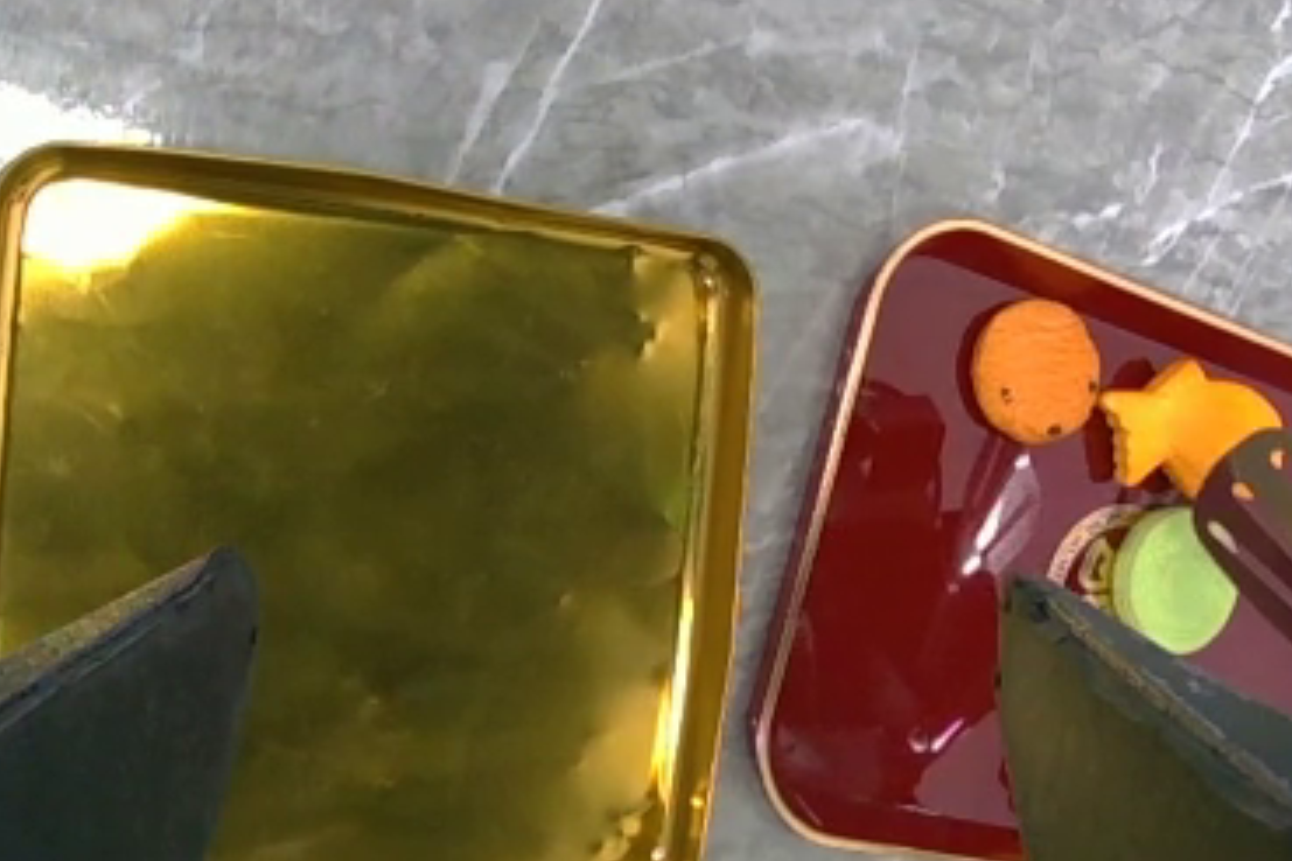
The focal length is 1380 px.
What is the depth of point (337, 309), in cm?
31.4
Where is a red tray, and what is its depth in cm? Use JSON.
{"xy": [877, 708], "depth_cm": 37.7}
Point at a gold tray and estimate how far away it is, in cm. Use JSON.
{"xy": [456, 411], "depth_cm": 32.7}
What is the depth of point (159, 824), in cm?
12.4
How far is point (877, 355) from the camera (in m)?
0.369
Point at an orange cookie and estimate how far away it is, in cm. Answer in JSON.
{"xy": [1034, 372], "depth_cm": 38.5}
